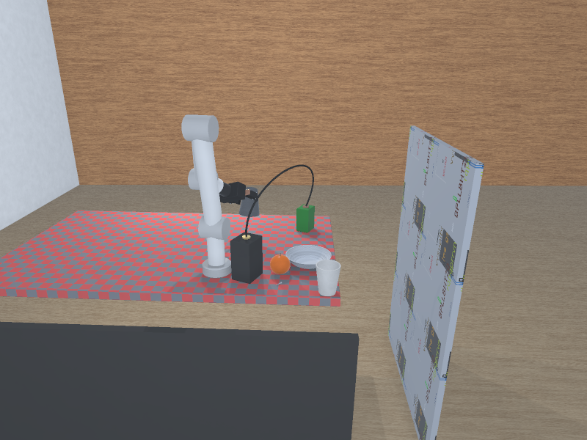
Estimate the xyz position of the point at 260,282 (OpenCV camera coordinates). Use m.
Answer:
(-0.104, 0.196, 1.278)

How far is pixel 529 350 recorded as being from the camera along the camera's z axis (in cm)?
196.9

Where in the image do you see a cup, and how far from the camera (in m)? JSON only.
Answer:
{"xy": [327, 276], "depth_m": 1.173}

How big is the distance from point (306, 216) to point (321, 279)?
0.49 metres

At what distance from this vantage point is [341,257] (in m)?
2.93

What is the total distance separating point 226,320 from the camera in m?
2.18

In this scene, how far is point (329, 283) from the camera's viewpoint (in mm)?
1183

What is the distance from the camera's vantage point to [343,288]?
250.9cm

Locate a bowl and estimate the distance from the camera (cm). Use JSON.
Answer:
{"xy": [307, 255], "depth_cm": 144.6}

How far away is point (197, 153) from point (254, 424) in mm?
711

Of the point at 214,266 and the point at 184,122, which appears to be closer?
the point at 184,122

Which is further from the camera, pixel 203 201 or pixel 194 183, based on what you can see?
pixel 194 183

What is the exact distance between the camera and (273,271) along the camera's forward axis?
1318 mm

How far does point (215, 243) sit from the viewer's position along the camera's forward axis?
1276 millimetres

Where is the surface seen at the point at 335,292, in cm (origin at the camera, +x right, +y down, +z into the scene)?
(12.6, 21.5, 121.8)

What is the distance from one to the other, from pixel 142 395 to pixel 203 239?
74.4cm

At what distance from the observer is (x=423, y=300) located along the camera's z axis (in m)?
1.47

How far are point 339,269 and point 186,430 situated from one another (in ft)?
1.86

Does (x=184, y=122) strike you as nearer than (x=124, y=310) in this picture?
Yes
